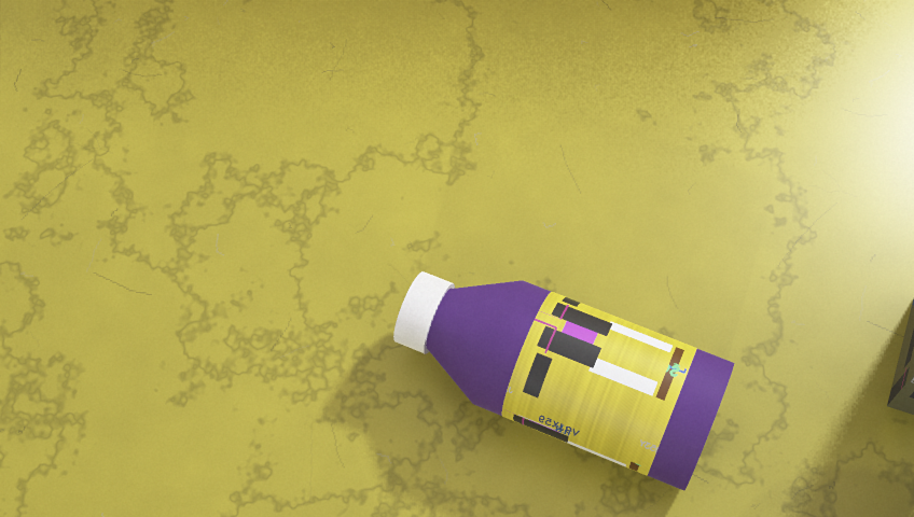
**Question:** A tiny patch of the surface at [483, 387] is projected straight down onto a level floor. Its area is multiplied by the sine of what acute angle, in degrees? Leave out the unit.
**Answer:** 27

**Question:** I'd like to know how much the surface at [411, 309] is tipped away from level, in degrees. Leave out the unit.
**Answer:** 22

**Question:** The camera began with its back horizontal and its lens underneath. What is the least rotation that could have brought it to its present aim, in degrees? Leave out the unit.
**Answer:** 24

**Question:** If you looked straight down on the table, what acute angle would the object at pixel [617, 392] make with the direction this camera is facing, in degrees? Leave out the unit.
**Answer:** 64

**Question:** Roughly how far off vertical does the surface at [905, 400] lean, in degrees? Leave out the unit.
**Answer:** 0

